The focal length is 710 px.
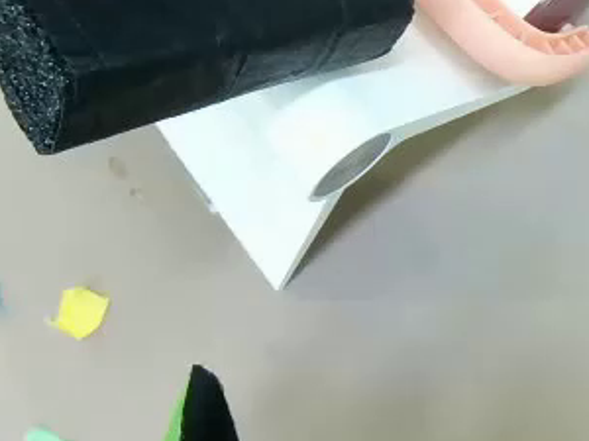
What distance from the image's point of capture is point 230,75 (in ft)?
0.41

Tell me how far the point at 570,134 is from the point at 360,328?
99 mm

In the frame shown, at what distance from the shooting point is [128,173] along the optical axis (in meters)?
0.27

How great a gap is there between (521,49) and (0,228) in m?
0.23

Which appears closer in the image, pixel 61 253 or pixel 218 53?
pixel 218 53

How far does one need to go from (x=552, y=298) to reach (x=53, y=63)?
0.18 meters

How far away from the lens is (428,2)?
174mm

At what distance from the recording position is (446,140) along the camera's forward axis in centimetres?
23.9

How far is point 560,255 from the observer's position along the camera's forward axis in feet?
0.74

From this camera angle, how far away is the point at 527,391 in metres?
0.23

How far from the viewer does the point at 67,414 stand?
0.28 m

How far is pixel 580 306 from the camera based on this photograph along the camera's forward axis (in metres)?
0.22

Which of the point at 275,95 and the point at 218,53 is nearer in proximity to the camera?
the point at 218,53

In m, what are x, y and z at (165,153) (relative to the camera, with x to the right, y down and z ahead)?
(-0.050, -0.025, 0.269)

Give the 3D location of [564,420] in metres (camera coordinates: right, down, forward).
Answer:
(0.089, 0.069, 0.222)

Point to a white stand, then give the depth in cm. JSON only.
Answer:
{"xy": [269, 196], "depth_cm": 21.6}

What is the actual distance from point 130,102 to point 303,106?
0.05 m

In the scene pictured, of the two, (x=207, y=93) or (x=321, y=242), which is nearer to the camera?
(x=207, y=93)
